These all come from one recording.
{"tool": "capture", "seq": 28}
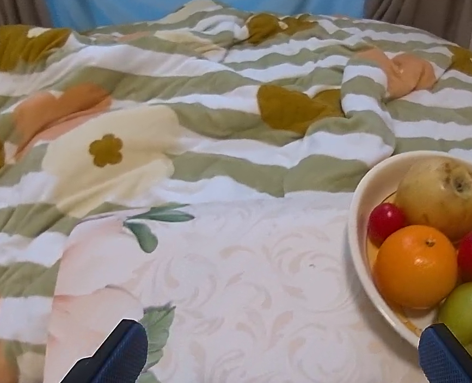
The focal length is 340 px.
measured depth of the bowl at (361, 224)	22.9 cm
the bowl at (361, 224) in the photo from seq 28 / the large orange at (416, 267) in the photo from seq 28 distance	5.7 cm
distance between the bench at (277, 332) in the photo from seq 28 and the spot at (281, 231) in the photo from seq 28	8.4 cm
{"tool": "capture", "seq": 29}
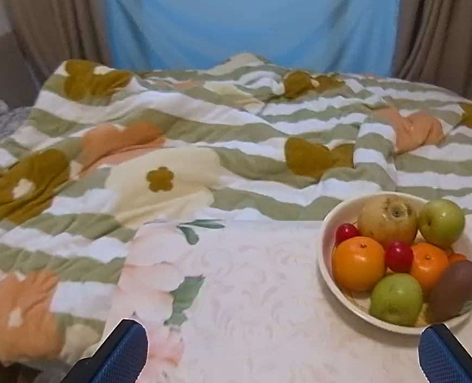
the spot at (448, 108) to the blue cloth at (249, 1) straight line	93.5 cm
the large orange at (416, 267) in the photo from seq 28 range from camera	18.1 cm
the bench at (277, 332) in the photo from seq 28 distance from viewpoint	21.0 cm
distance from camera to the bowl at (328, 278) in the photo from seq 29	31.6 cm
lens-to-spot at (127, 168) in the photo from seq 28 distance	59.0 cm
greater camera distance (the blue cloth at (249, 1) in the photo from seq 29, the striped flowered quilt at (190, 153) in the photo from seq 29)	the blue cloth
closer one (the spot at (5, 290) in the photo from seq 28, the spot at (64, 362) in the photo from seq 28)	the spot at (64, 362) in the photo from seq 28
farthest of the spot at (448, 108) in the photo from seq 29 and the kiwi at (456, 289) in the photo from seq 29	the spot at (448, 108) in the photo from seq 29
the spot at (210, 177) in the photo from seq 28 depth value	55.7 cm
